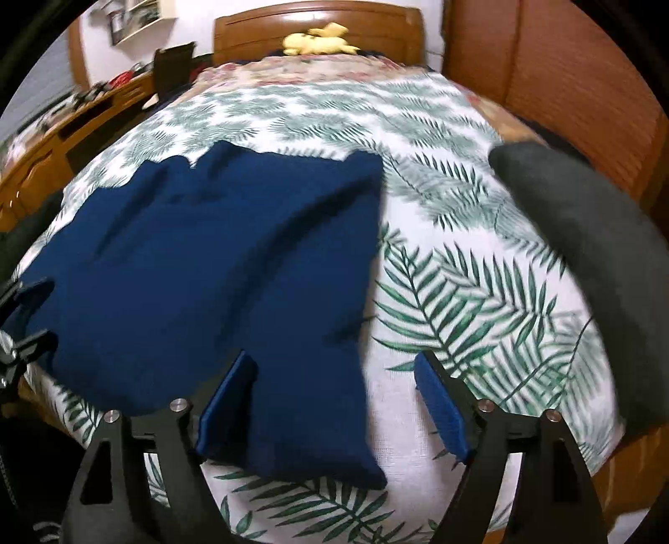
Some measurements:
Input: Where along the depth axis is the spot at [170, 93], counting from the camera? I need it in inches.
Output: 35.7 in
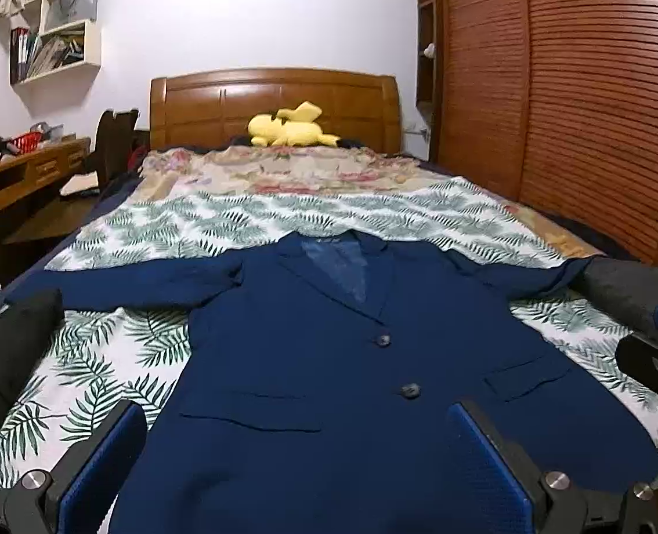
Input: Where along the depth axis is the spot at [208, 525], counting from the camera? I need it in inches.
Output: 7.2 in
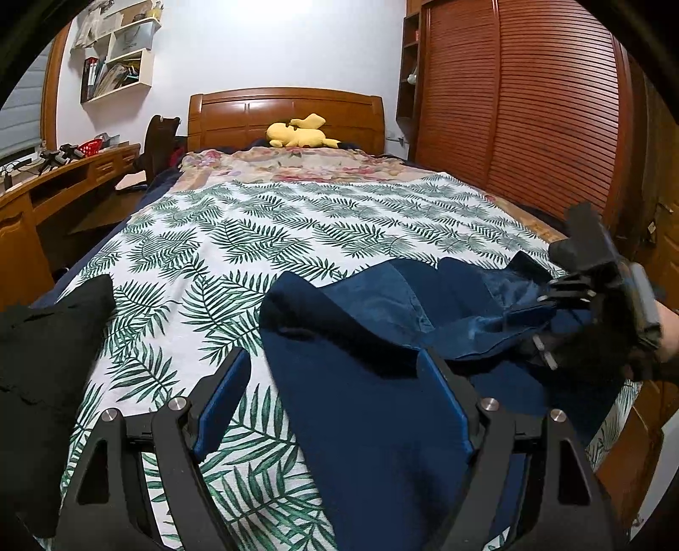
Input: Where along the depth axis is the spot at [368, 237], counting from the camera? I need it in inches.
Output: 19.7 in
